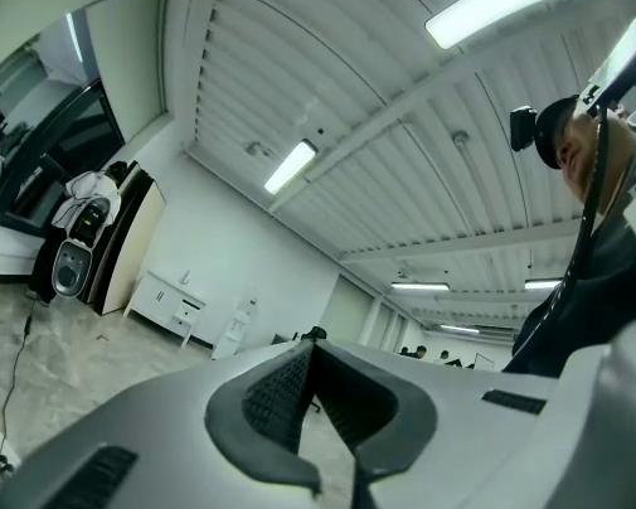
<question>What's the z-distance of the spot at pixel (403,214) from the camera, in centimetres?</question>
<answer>251.2 centimetres</answer>
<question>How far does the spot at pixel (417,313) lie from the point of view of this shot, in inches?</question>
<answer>208.7 inches</answer>
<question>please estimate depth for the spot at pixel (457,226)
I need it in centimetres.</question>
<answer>220.0 centimetres</answer>
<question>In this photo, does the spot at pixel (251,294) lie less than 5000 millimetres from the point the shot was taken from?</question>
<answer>Yes</answer>
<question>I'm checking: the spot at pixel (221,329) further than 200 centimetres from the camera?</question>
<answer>Yes</answer>
